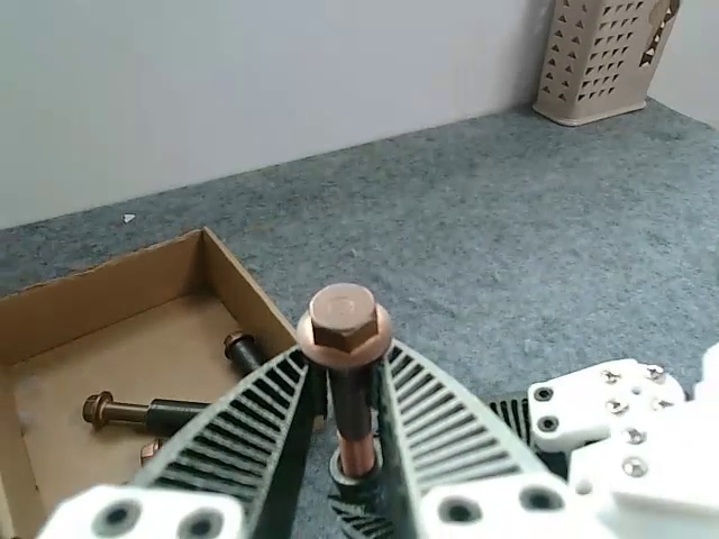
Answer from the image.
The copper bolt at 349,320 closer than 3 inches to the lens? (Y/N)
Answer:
N
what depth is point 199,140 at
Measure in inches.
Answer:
18.6
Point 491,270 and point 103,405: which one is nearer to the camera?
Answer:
point 103,405
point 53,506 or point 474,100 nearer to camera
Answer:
point 53,506
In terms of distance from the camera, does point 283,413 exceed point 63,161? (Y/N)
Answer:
N
